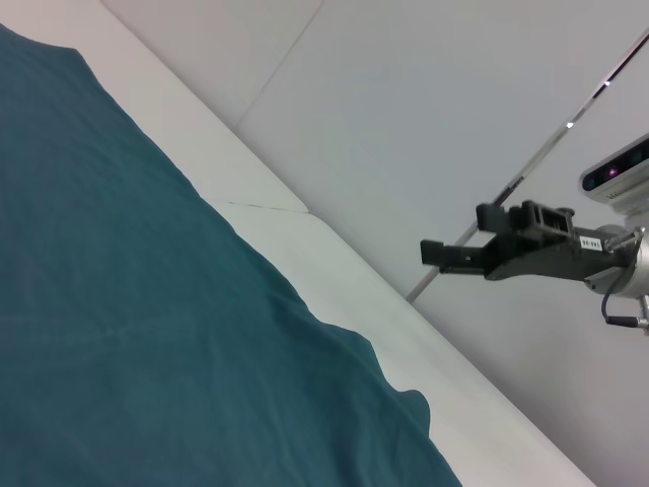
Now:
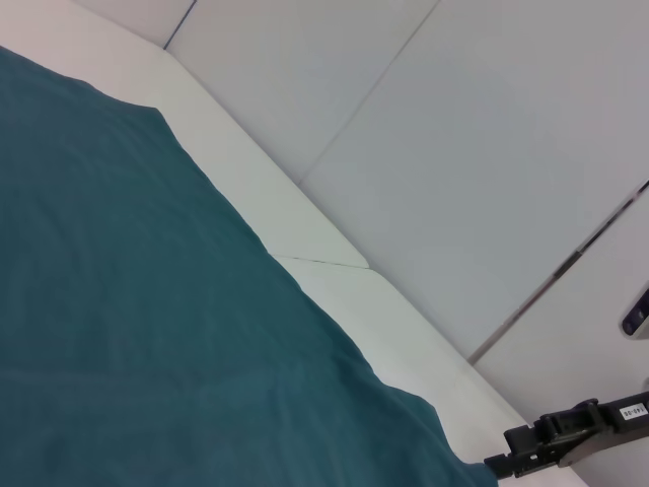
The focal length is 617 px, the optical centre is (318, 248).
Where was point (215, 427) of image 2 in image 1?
[140, 364]
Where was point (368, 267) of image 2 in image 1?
[307, 211]
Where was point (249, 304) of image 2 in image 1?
[179, 247]
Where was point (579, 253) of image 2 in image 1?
[510, 189]
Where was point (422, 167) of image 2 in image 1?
[357, 109]
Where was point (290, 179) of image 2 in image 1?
[225, 124]
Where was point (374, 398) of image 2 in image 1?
[309, 333]
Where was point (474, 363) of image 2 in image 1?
[412, 301]
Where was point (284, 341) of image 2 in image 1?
[216, 282]
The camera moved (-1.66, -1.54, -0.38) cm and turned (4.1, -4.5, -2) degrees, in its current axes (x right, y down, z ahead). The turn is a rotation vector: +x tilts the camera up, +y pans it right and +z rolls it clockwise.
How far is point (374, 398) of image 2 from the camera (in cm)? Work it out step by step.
Match in image 1: (309, 333)
Lens distortion: small
Without the rotation = (309, 333) rotated by (-4.1, 4.5, 2) degrees = (354, 379)
Parallax in x = 354 − 374 = -20 px
Pixels from centre = 354 − 318 = 36 px
Depth = (focal length × move right − pixels from centre × move ahead) / parallax = (617 × (-1.66) − 36 × (-0.38)) / (-20) = (-1024.22 − (-13.68)) / (-20) = -1010.54 / (-20) = 50.5 cm
